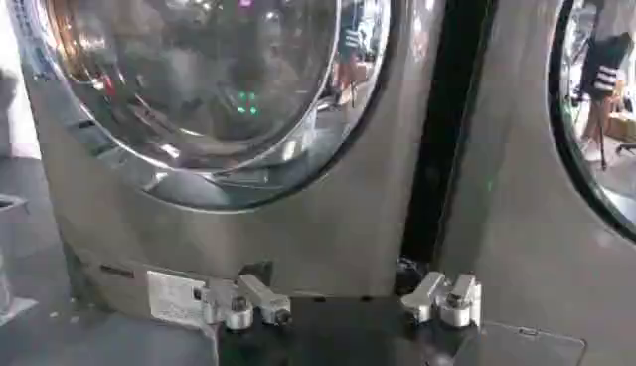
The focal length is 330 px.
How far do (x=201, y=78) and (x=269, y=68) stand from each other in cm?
11.2

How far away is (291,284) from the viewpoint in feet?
1.785

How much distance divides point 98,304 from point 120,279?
91 millimetres

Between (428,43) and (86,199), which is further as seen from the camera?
(86,199)

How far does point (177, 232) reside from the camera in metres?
0.564

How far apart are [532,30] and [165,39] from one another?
19.97 inches

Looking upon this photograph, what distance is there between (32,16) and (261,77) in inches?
13.45

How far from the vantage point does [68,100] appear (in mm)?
528

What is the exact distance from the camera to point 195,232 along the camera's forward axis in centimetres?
55.6

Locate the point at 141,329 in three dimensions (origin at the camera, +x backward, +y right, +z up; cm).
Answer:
(-62.3, -34.5, -26.7)

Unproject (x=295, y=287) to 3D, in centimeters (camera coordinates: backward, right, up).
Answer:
(-54.3, -4.4, -16.2)

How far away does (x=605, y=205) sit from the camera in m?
0.445

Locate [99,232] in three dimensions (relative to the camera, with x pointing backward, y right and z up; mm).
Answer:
(-604, -411, -79)

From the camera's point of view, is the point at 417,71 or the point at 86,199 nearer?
the point at 417,71

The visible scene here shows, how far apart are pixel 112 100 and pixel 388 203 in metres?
0.464

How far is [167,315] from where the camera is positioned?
2.048ft

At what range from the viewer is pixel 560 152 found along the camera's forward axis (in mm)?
441

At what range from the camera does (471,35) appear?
1.450 feet

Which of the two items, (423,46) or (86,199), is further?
(86,199)

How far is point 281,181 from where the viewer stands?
49.4 centimetres

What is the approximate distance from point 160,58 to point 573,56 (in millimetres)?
571
